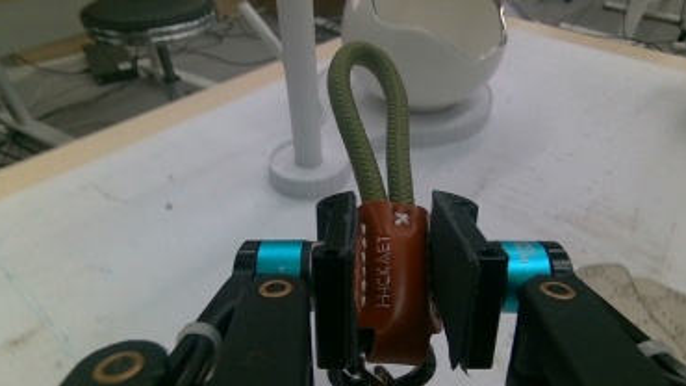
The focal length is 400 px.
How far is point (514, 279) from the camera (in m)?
0.082
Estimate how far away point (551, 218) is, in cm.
27.2
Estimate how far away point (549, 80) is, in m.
0.441
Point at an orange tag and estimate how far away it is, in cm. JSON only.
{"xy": [397, 312], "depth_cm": 9.5}
